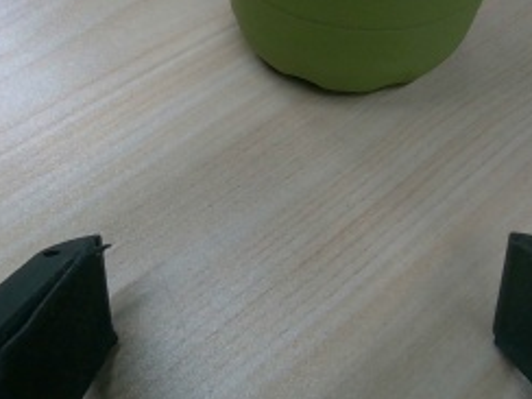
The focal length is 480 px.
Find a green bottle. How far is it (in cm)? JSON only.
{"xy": [354, 25], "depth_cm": 11.1}
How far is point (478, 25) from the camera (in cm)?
15.0
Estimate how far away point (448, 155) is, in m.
0.125
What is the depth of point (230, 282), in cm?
10.7
